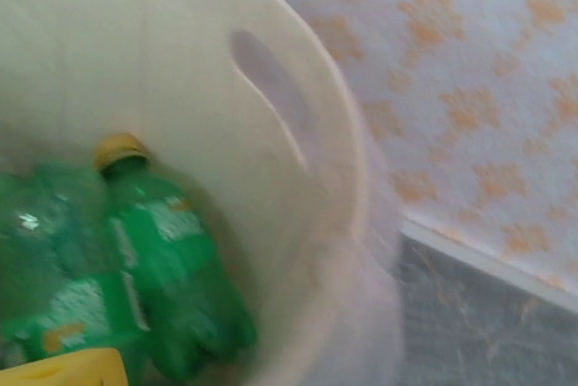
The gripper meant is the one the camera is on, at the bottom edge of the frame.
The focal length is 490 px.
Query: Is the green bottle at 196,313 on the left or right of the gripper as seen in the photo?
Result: left
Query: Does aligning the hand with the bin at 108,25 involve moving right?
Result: no
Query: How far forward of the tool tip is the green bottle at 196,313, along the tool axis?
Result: ~13.9 cm
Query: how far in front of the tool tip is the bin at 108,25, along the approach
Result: ~20.8 cm
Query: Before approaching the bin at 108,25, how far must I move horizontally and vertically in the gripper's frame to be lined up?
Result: left: 14.0 cm, up: 3.8 cm
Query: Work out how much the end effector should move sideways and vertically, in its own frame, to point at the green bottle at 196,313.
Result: left: 8.9 cm, down: 10.3 cm
